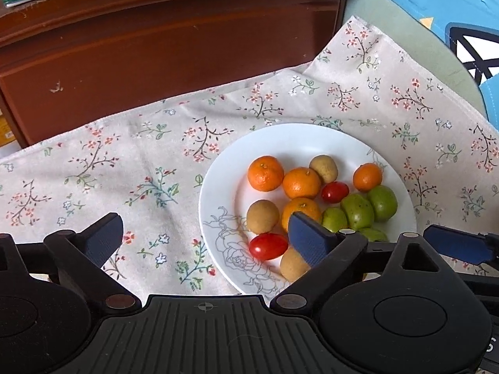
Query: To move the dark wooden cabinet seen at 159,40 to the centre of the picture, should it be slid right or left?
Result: Right.
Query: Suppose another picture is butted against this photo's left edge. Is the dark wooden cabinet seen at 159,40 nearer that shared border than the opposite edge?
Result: Yes.
